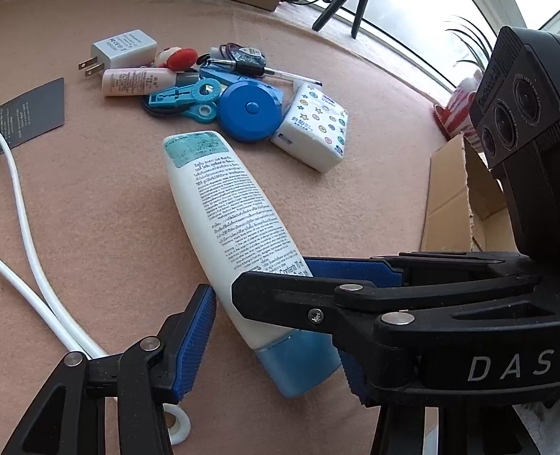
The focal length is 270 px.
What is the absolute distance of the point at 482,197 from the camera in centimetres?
35.4

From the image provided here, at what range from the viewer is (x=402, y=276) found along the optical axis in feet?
0.402

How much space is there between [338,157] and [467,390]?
187mm

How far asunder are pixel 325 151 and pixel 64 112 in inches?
7.71

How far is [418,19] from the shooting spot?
51.0 cm

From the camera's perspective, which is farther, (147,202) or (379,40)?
(379,40)

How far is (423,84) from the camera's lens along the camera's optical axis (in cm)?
58.0

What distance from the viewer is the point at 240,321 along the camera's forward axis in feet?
0.365

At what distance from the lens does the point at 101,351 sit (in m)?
0.097

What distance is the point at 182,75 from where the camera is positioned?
16.2 centimetres

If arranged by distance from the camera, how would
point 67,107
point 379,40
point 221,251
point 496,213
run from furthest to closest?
point 379,40 → point 496,213 → point 67,107 → point 221,251

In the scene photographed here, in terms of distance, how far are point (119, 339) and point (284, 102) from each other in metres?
0.233

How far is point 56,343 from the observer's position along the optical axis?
0.091 metres

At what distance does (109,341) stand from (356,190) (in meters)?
0.219

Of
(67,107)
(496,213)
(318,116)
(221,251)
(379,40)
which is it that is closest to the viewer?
(221,251)

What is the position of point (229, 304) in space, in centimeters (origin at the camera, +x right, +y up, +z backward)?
(-2.1, -3.3, -11.2)

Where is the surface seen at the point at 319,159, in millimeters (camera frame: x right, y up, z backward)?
(31, 52, -205)

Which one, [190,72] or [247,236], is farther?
[190,72]

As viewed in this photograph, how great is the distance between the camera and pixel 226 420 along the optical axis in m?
0.117

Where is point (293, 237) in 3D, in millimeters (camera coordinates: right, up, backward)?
(9, -7, -184)

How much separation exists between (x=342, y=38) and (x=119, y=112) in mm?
455

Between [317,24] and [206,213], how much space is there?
0.434 m
